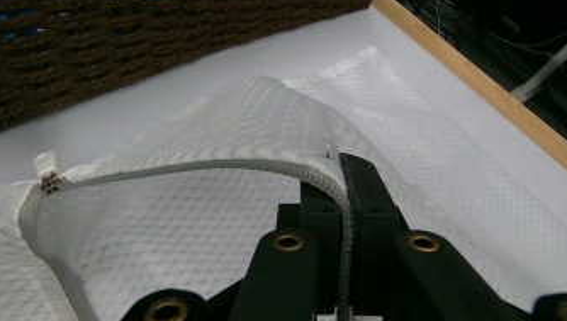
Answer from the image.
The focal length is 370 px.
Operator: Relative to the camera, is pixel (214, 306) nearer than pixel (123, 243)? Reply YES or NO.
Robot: YES
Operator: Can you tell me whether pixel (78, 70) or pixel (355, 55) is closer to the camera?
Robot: pixel (78, 70)
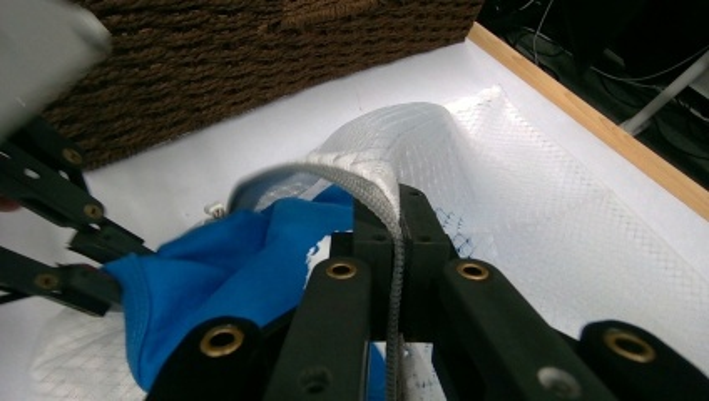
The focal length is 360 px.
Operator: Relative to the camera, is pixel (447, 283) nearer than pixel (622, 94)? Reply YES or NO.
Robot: YES
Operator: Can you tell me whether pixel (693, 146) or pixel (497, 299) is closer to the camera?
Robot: pixel (497, 299)
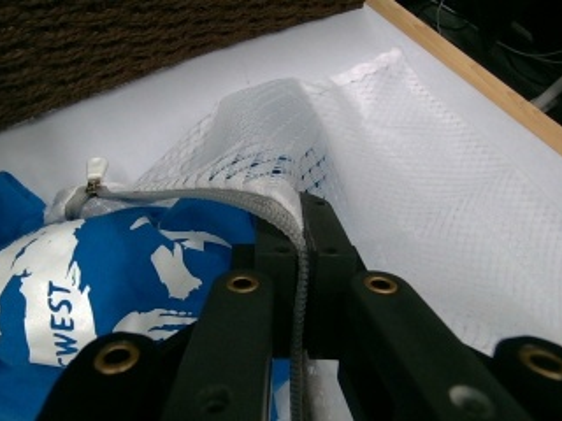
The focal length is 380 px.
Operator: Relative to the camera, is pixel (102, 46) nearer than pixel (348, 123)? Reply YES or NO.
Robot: YES
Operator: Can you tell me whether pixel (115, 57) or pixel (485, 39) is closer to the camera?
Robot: pixel (115, 57)
